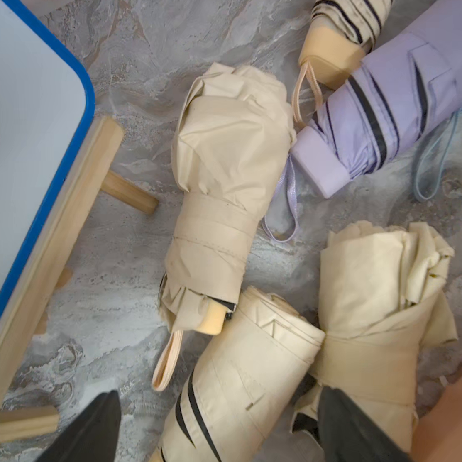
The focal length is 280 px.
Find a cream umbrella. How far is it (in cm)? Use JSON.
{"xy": [236, 135], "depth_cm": 17.7}
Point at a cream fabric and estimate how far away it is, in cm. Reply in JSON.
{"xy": [382, 305], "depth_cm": 17.2}
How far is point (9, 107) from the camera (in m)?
0.12
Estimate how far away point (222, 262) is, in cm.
18.2
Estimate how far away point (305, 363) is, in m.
0.19
